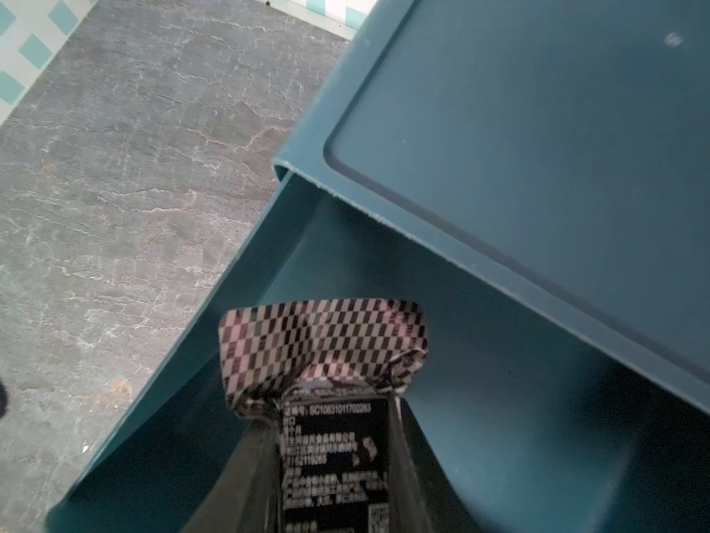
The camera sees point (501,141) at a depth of 9.9 centimetres.
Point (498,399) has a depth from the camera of 14.9 centimetres.
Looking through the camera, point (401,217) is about 8.8 centimetres away.
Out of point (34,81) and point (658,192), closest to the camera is point (658,192).
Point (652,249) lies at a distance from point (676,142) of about 3.6 centimetres.
